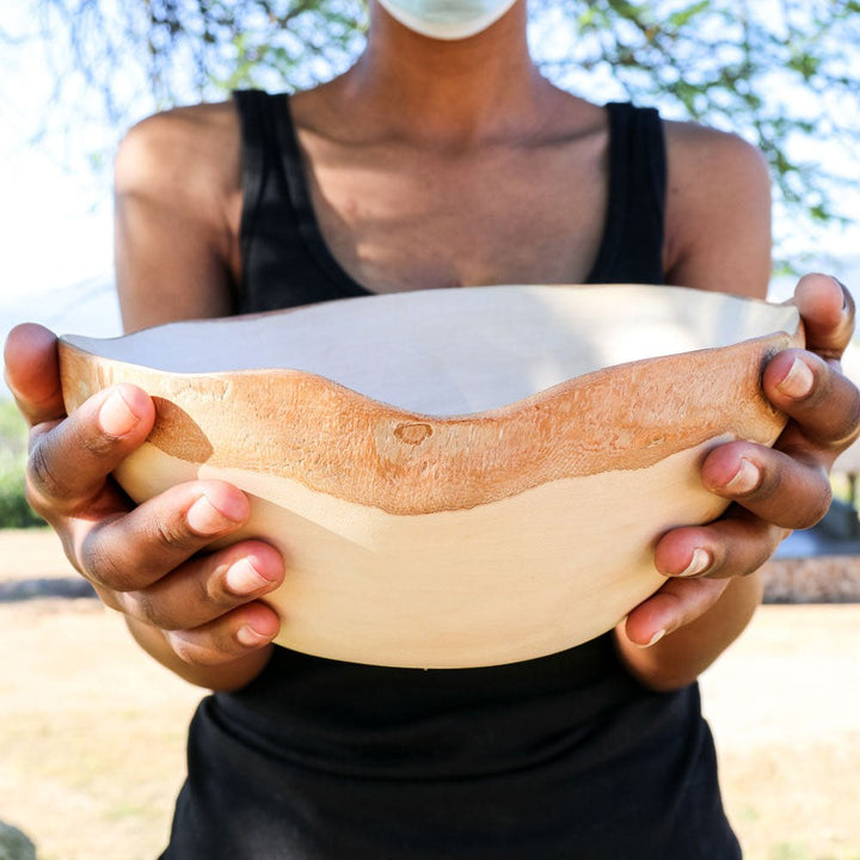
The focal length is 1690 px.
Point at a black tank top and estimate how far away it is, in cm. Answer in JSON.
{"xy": [444, 725], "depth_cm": 99.0}
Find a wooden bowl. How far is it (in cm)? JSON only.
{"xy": [454, 453], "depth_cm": 73.5}
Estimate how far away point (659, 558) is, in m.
0.801
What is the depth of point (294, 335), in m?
1.007
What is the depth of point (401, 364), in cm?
103.3
